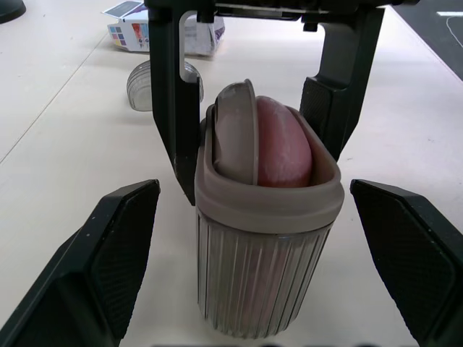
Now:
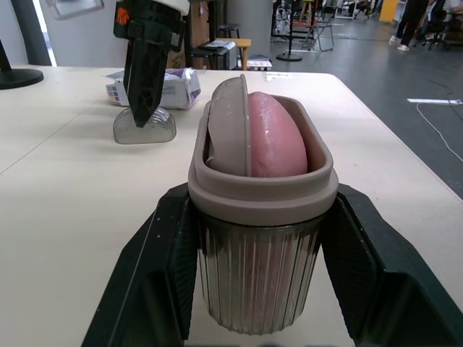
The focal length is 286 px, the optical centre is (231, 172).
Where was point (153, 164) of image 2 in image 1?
hidden
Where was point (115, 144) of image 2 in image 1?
[131, 111]
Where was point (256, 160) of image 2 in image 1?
moved
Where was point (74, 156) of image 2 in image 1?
[85, 128]
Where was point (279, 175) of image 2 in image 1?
moved
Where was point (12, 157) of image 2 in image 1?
[12, 131]
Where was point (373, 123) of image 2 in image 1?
[437, 74]
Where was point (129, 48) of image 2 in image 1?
out of view
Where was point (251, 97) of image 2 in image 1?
on the gripper
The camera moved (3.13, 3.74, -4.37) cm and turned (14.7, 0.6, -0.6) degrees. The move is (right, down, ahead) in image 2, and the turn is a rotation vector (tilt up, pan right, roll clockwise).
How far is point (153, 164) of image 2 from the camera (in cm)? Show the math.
In image 1: hidden, so can't triangulate
Depth by eye ≈ 25.6 cm
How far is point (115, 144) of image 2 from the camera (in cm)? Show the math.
In image 1: (131, 111)
Lens distortion: small
With the camera's turn undone = (131, 111) rotated by (-14.7, -0.6, 0.6) degrees = (130, 184)
Shift in y = 184 - 144 = 40 px
Pixels from centre = 184 - 172 = 12 px
Depth = (focal length * move down - pixels from centre * move ahead) / shift = (286 * 3.74 - 12 * (-4.37)) / 40 = (1069.64 - (-52.44)) / 40 = 1122.08 / 40 = 28.1 cm
